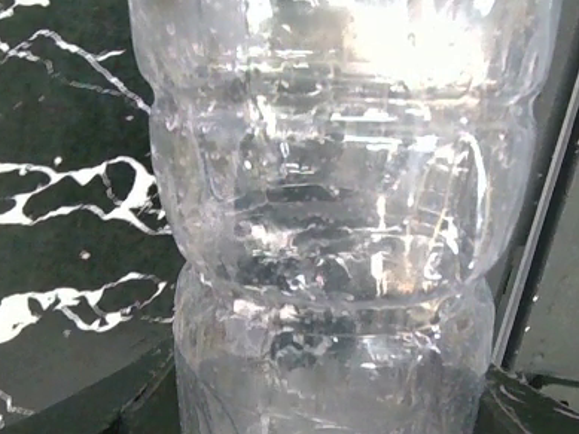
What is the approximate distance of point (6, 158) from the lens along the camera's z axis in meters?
0.240

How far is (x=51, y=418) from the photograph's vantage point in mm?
82

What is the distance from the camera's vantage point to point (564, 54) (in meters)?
0.239

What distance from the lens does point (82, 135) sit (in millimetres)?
239

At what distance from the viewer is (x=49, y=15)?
232mm

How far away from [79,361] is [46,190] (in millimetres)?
74

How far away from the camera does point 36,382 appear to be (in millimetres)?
255

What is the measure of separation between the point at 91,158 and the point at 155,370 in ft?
0.509

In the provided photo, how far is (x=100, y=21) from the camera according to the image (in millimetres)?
232

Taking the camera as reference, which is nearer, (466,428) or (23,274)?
(466,428)

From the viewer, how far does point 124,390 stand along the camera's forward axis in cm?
9.4

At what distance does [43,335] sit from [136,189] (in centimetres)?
7.6

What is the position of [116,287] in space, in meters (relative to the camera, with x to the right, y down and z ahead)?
(-0.072, 0.030, 0.248)

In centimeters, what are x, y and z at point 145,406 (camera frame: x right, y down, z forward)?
(-2.3, 3.0, 9.1)

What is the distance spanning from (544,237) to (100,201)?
0.620ft

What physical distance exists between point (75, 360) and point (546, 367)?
21.0 cm

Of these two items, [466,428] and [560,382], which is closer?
[466,428]

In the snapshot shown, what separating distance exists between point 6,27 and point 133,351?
137mm

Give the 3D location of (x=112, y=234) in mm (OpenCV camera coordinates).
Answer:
(-73, 7, 245)

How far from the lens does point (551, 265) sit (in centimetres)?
24.5

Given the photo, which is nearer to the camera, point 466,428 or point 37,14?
point 466,428
